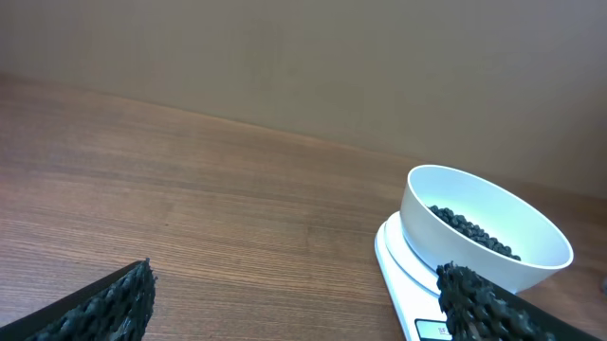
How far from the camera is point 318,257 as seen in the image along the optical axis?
0.34 metres

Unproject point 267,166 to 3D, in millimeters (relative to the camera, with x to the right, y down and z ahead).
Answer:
(-57, -8, 483)

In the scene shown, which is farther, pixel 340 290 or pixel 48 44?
pixel 48 44

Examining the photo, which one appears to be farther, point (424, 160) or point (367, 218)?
point (424, 160)

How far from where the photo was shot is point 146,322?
93 mm

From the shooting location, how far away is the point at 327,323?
27.6 cm

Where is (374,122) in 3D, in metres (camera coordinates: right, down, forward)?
(0.142, -0.099, 0.626)

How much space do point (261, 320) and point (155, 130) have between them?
0.36 metres

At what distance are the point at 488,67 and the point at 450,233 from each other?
1.492 ft

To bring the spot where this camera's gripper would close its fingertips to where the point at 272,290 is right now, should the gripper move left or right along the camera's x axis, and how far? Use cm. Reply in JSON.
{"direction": "left", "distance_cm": 2.9}

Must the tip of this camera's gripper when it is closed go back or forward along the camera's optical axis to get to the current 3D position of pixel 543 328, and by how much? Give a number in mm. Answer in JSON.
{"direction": "back", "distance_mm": 35}

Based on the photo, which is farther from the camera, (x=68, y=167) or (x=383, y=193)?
(x=383, y=193)

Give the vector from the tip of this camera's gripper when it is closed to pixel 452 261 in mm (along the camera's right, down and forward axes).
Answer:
(136, 49, 183)

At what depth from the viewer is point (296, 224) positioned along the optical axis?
383 mm

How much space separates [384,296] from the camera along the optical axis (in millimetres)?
321

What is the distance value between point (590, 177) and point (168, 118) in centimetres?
94.1

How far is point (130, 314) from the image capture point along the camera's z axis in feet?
0.28

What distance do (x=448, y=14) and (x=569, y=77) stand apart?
0.29 m

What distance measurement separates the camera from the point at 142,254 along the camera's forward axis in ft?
0.94

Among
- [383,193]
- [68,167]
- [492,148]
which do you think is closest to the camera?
[68,167]

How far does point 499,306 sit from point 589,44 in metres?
0.74

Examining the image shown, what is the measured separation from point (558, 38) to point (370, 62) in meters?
0.35

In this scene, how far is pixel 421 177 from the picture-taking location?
374 mm

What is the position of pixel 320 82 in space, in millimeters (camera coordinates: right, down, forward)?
(29, -167, 579)

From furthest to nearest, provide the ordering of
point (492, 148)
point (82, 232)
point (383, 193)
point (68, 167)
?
point (492, 148) > point (383, 193) > point (68, 167) > point (82, 232)

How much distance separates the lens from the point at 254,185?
0.43m

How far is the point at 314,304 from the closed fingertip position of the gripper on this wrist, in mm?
216
